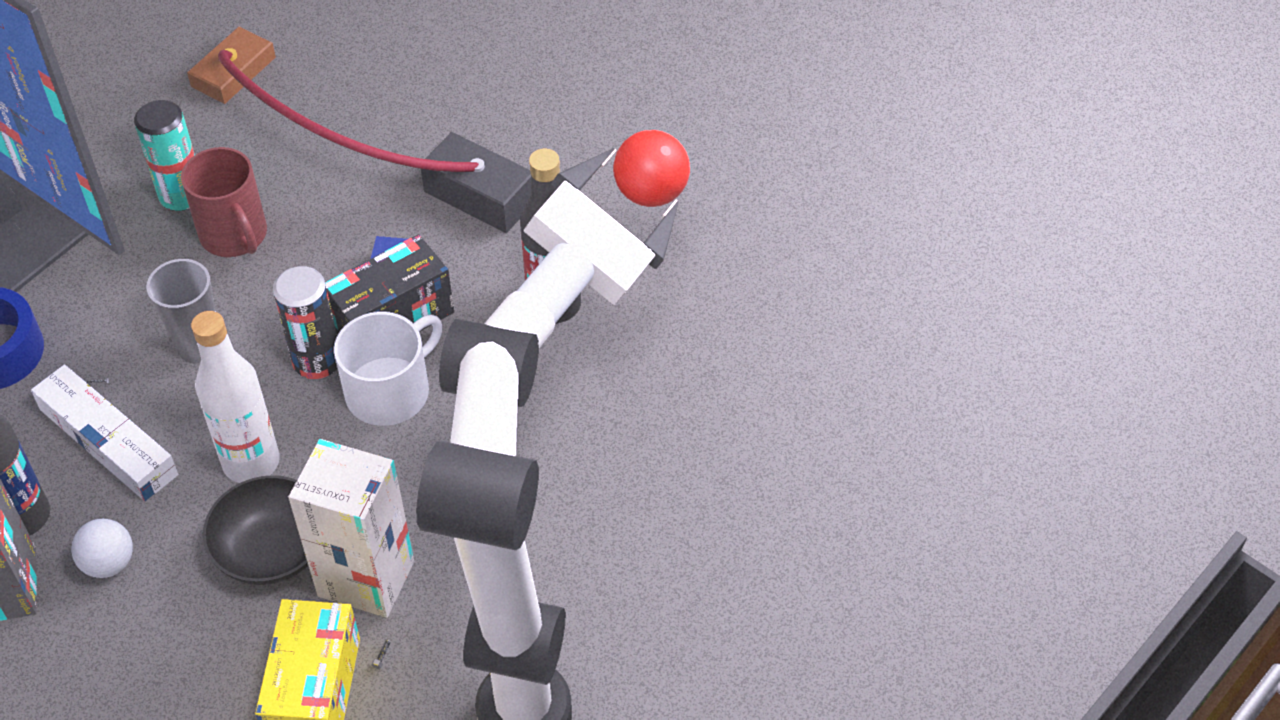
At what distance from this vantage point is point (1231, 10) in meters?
2.314

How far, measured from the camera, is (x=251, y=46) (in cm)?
224.6

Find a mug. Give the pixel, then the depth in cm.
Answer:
(385, 357), 199.2 cm

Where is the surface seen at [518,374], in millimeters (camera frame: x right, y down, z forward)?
(-108, 13, 1635)

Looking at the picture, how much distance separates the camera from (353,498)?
1672mm

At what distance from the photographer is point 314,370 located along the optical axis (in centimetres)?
196.2

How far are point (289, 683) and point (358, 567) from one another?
126 mm

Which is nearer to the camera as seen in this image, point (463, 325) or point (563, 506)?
point (463, 325)

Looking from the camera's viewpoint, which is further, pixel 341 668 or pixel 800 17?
pixel 800 17

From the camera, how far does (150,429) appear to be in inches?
76.49

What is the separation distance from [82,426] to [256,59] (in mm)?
560

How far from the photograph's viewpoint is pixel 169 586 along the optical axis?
6.004 feet

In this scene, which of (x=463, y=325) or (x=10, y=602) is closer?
(x=463, y=325)

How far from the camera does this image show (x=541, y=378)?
1.980m

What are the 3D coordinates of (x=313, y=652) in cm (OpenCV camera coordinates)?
(-30.2, 27.1, 170.7)

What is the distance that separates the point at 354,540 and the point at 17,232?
67.0cm

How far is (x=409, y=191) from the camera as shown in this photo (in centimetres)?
214.1

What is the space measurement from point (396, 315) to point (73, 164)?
355 mm
